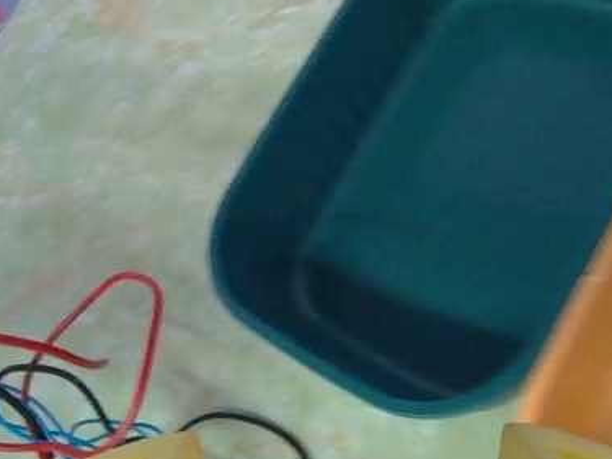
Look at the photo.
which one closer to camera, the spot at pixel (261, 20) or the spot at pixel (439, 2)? spot at pixel (439, 2)
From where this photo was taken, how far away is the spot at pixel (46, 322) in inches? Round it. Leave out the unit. 17
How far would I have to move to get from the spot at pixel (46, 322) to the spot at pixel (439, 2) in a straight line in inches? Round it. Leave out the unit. 13
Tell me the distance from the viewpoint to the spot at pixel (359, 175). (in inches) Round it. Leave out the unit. 14
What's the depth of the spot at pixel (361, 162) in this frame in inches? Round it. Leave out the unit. 14
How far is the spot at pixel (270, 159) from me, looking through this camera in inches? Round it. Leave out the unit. 12
